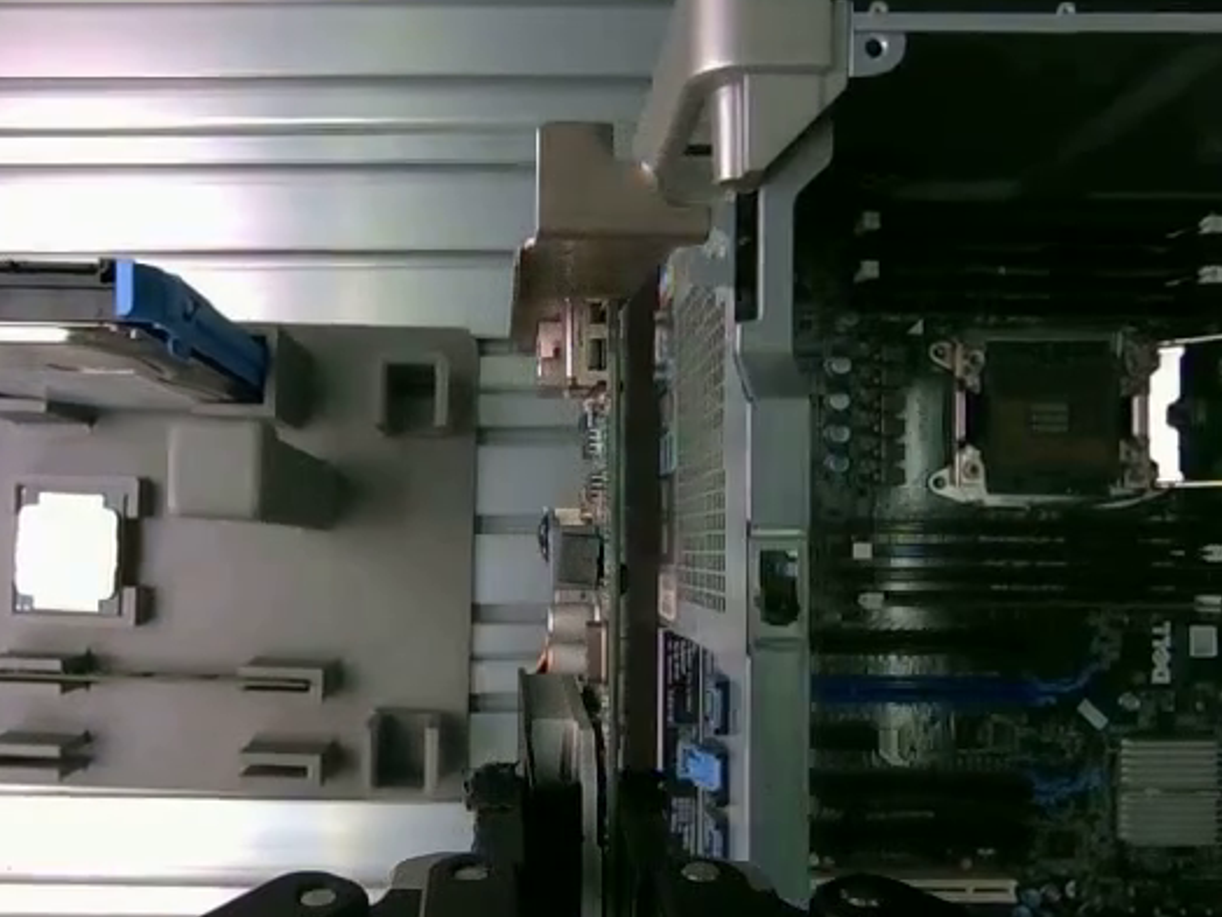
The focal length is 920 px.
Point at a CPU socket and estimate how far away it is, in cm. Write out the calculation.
Location: (1048, 421)
Opposite edges: (952, 420), (1146, 420)
Apparent size = 1146 - 952 = 194 px
Physical size ≈ 8.1 cm
Distance = focal length · physical size / apparent size = 920 · 8.1 / 194 = 38.4 cm
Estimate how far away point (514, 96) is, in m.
0.413
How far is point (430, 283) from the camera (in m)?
0.413
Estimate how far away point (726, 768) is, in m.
0.263
